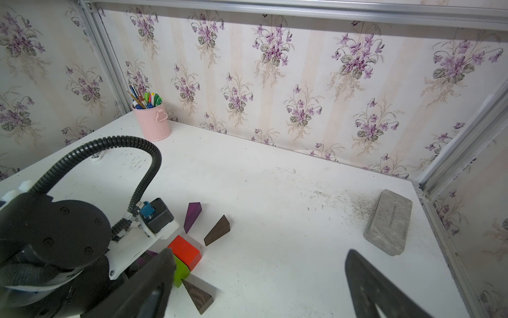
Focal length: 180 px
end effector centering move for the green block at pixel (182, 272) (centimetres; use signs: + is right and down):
-13.5, 23.0
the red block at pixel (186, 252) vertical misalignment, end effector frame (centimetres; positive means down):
21.9
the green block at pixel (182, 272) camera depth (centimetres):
32.4
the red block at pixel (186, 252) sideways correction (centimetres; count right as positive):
-13.8
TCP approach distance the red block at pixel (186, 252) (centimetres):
16.9
